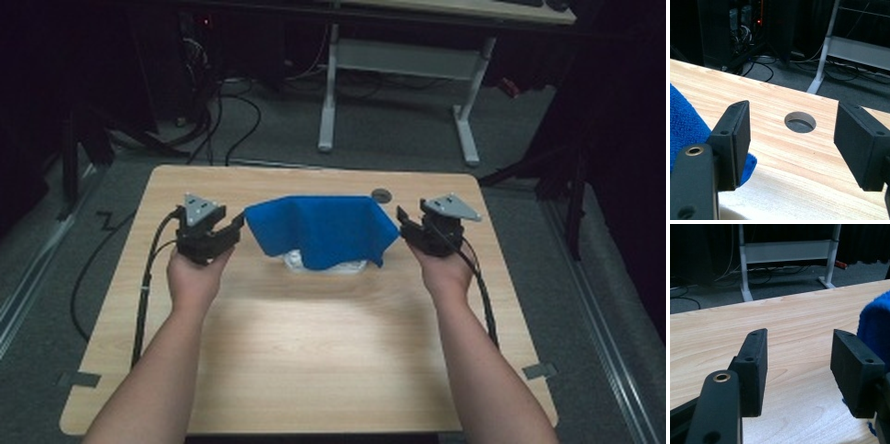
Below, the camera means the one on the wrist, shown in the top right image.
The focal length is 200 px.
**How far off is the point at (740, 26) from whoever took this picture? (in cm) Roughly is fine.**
166 centimetres

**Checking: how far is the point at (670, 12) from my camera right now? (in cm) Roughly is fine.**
127 centimetres

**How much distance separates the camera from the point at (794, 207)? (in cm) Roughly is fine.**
21 centimetres

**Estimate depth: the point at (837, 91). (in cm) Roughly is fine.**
156 centimetres

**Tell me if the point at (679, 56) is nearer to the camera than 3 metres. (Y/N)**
Y

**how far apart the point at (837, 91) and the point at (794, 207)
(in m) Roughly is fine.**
1.44 metres

